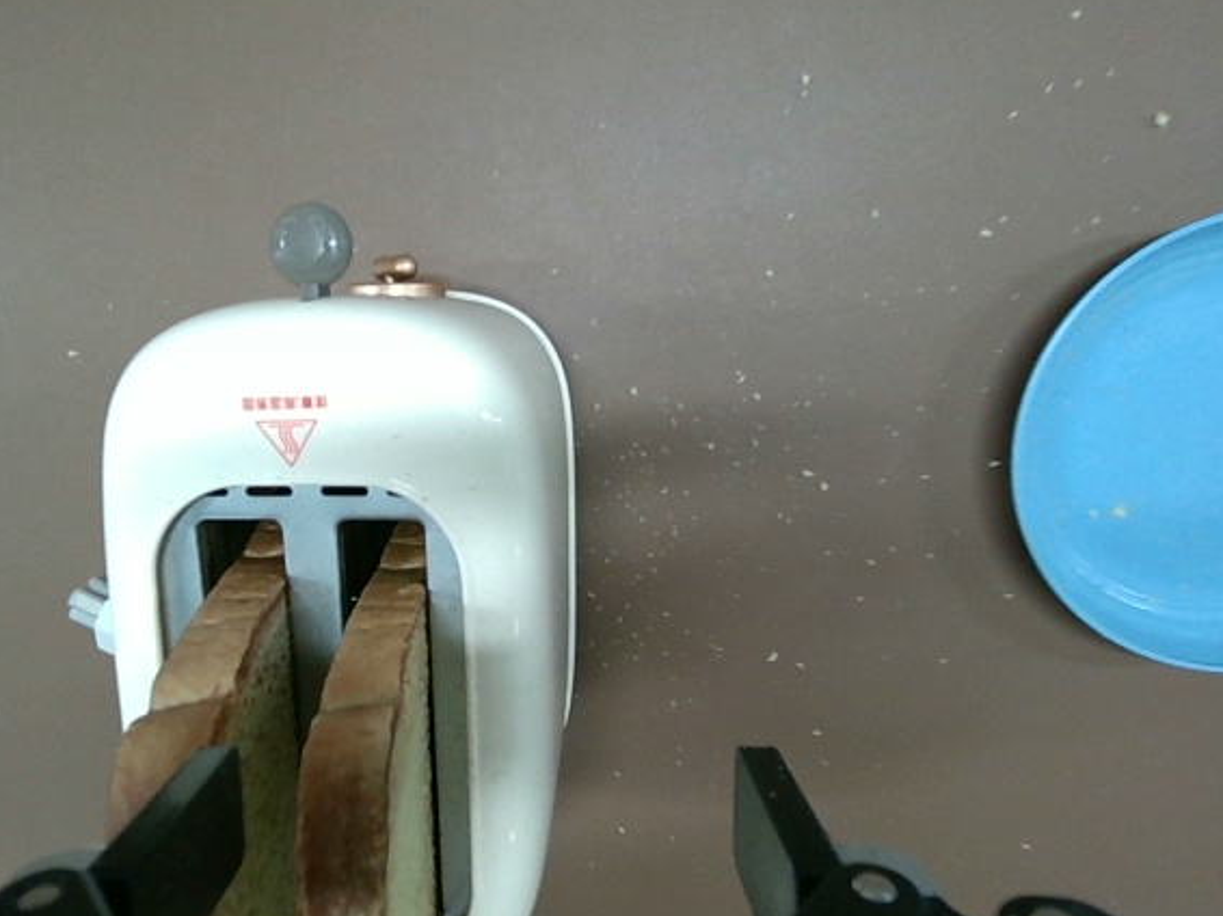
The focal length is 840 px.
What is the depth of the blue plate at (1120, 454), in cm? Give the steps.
Actual size ≈ 16.4 cm
Edge pixels: (1119, 266), (1119, 642)
Size in the image = 642 - 266 = 376 px
Depth = focal length · actual size / size in the image = 840 · 16.4 / 376 = 36.6 cm
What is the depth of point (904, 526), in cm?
38.5
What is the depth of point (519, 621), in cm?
23.7
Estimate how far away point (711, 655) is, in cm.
40.2
